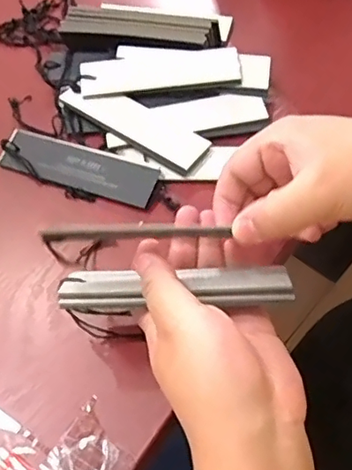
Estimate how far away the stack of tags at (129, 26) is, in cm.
44.9
